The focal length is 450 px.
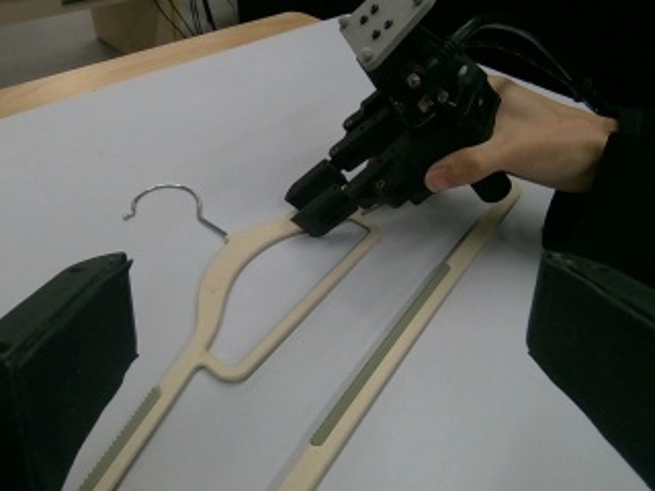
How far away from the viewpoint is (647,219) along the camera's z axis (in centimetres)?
27.2

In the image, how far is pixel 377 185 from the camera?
10.52 inches

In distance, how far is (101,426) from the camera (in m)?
0.192

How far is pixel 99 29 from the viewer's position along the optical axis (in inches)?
71.91

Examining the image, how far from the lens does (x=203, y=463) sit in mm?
190

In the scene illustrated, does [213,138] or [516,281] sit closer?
[516,281]

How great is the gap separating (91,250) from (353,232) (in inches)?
6.77

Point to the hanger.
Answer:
(215, 277)

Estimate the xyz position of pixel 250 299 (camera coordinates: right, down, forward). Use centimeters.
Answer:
(-4.5, 3.2, 25.8)

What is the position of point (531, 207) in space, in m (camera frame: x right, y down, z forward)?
(0.157, -0.029, 0.361)

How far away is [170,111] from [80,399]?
1.215 ft

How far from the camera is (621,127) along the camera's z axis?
0.266 meters

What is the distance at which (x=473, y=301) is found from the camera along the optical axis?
0.282 metres

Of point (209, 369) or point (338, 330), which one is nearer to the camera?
point (209, 369)

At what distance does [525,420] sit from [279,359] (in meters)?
0.126

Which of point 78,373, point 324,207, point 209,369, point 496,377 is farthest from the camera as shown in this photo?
point 324,207

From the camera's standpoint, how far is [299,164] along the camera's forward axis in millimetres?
360

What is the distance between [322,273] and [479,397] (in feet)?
0.365
